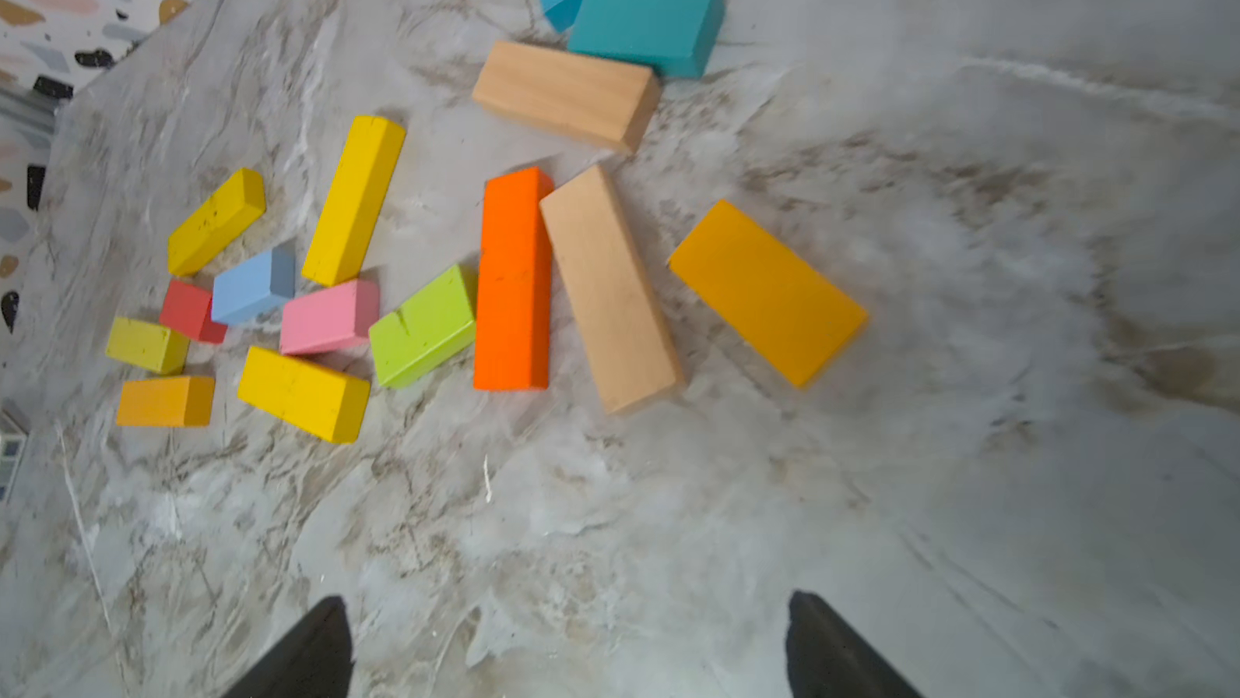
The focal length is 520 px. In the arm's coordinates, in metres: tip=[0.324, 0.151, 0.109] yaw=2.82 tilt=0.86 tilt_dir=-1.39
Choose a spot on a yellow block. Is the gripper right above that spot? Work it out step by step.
Yellow block: pixel (761, 287)
Going straight down, the gripper lands at: (713, 557)
Gap right in the image ≈ 0.025 m
Gap up in the image ≈ 0.080 m
Image right, in the arm's axes = (cos(yaw), sin(yaw)) = (cos(2.82), sin(2.82)) = (-0.949, 0.316)
Image up, in the arm's axes = (-sin(yaw), cos(yaw)) = (-0.316, -0.949)
Move = gap right × image right + gap up × image up = 0.025 × (-0.949, 0.316) + 0.080 × (-0.316, -0.949) = (-0.049, -0.068) m
Target = tip + move = (0.324, 0.151) + (-0.049, -0.068) = (0.275, 0.083) m
Distance to move = √((-0.049)² + (-0.068)²) = 0.084 m
Lined up (within 0.02 m)? 0.084 ≥ 0.02, so no
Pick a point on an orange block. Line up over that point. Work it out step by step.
Orange block: pixel (512, 345)
Going straight down, the gripper lands at: (713, 557)
Gap right in the image ≈ -0.072 m
Gap up in the image ≈ 0.072 m
Image right, in the arm's axes = (cos(yaw), sin(yaw)) = (cos(2.82), sin(2.82)) = (-0.949, 0.316)
Image up, in the arm's axes = (-sin(yaw), cos(yaw)) = (-0.316, -0.949)
Move = gap right × image right + gap up × image up = -0.072 × (-0.949, 0.316) + 0.072 × (-0.316, -0.949) = (0.046, -0.091) m
Target = tip + move = (0.324, 0.151) + (0.046, -0.091) = (0.370, 0.060) m
Distance to move = √(0.046² + (-0.091)²) = 0.102 m
Lined up to begin with (within 0.02 m)? 0.102 ≥ 0.02, so no
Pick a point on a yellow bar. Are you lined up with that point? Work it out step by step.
Yellow bar: pixel (232, 209)
Going straight down, the gripper lands at: (713, 557)
Gap right in the image ≈ -0.298 m
Gap up in the image ≈ 0.181 m
Image right, in the arm's axes = (cos(yaw), sin(yaw)) = (cos(2.82), sin(2.82)) = (-0.949, 0.316)
Image up, in the arm's axes = (-sin(yaw), cos(yaw)) = (-0.316, -0.949)
Move = gap right × image right + gap up × image up = -0.298 × (-0.949, 0.316) + 0.181 × (-0.316, -0.949) = (0.226, -0.266) m
Target = tip + move = (0.324, 0.151) + (0.226, -0.266) = (0.550, -0.115) m
Distance to move = √(0.226² + (-0.266)²) = 0.349 m
Lined up (within 0.02 m)? 0.349 ≥ 0.02, so no
